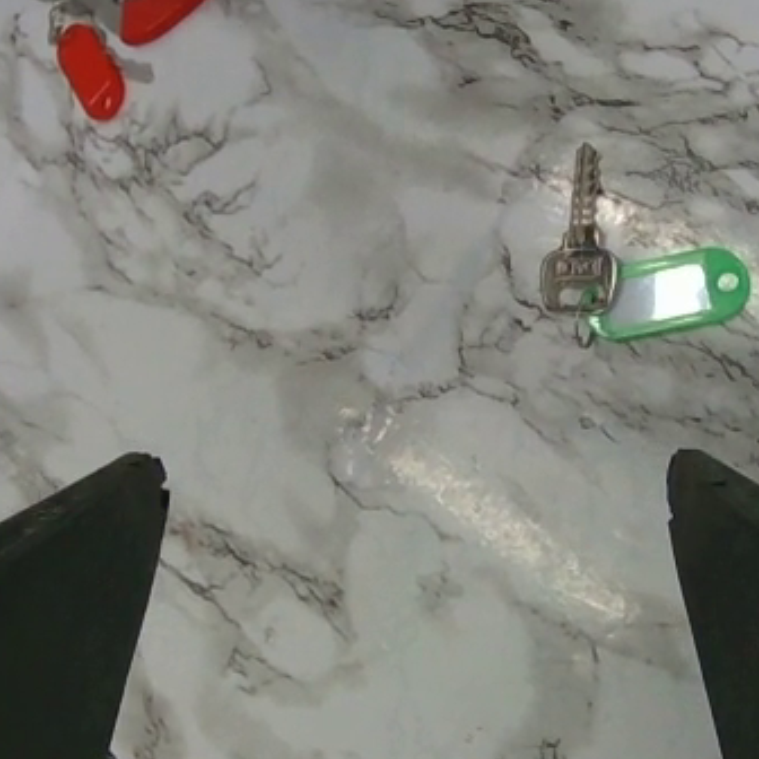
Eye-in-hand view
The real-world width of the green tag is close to 2.2 centimetres.
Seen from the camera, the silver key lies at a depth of 27.3 centimetres.
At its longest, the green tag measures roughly 3.9 centimetres.
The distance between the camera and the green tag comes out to 25.7 centimetres.
